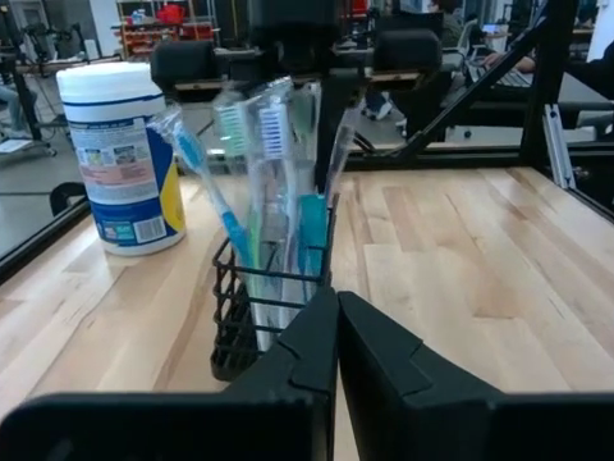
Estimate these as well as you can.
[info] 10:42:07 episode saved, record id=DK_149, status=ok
- what depth is the spot at (371, 231) at
- 20.9 in.
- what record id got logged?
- the logged record id is DK_149.
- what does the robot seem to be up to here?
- it looks like the gripper is reaching toward a black wire basket of wrapped toothbrushes.
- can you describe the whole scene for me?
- a black gripper points across a light wooden tabletop at a black mesh basket full of toothbrushes in clear plastic wrappers. a white, blue and yellow canister stands to the left. behind the table there's a busy workspace with black frames, equipment and people partly in view.
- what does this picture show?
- it shows a black wire basket of plastic-wrapped toothbrushes on a wooden table, with a canister beside it and a gripper in front.
- Tell me the distance from the viewpoint to the spot at (427, 222).
- 21.6 in.
- Distance of the caddy seen at (271, 301) from the lens?
- 10.7 in.
